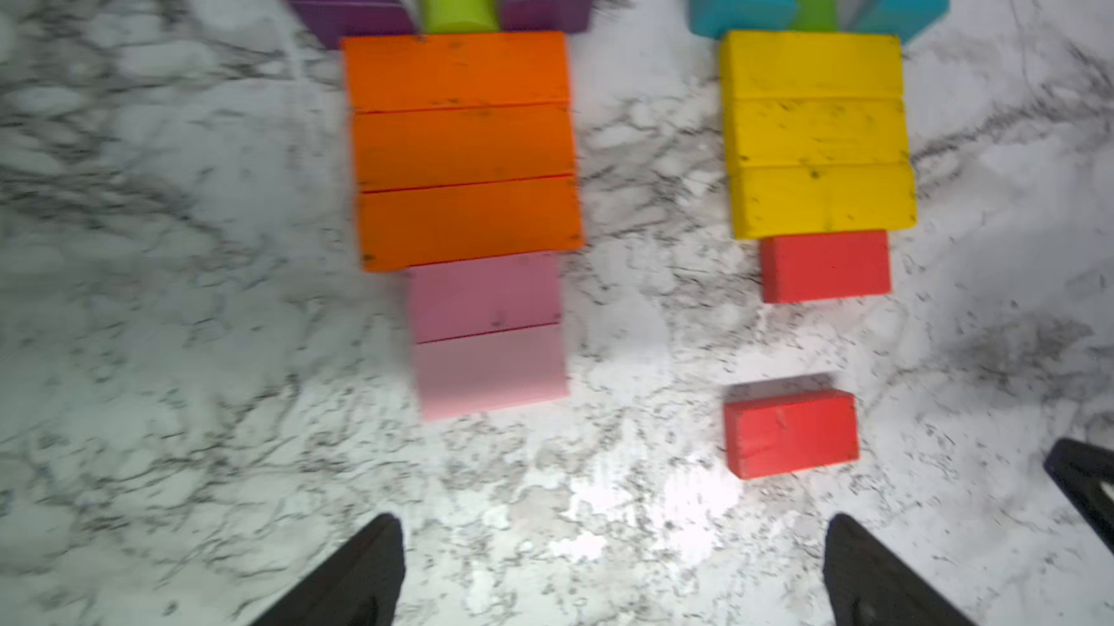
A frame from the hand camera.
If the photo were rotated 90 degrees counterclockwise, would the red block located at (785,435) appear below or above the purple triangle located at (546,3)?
above
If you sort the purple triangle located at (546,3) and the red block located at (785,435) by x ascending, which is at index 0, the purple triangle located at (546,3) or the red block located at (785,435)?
the purple triangle
